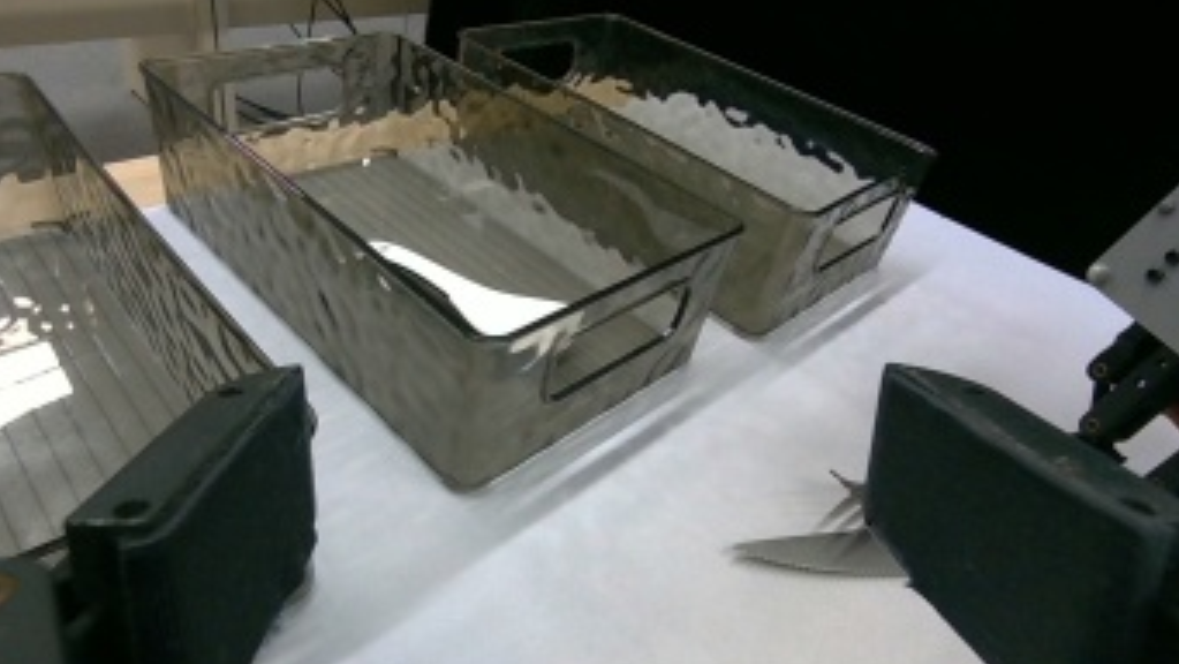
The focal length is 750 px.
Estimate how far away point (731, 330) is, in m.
0.39
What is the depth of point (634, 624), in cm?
25.1
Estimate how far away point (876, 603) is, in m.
0.27
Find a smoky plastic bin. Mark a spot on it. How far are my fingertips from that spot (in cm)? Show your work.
Where the fingertips would meet: pixel (596, 402), depth ≈ 11.4 cm
Smoky plastic bin: pixel (485, 261), depth ≈ 40.6 cm
Ahead = object depth - fingertip depth = 40.6 - 11.4 = 29.2 cm
Right of the fingertips ≈ -3.5 cm
Down from the fingertips ≈ -5.7 cm
Total distance = √(ahead² + right² + down²) = √(29.2² + (-3.5)² + (-5.7)²) = 30.0 cm
